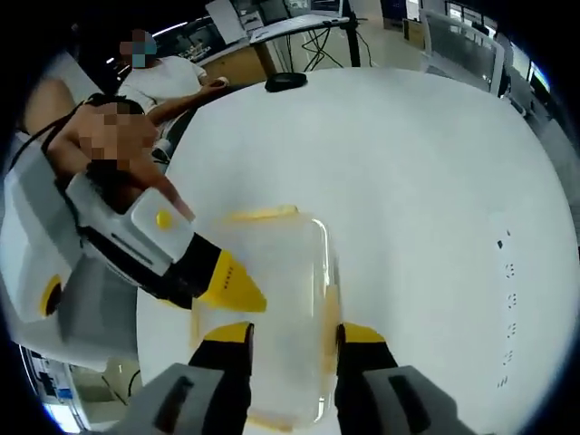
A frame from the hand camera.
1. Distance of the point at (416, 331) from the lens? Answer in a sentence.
The distance from the camera to the point at (416, 331) is 146 mm.
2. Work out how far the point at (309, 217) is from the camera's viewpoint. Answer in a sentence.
The camera is separated from the point at (309, 217) by 222 mm.
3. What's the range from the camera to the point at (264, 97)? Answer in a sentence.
By my estimate, the point at (264, 97) is 360 mm from the camera.
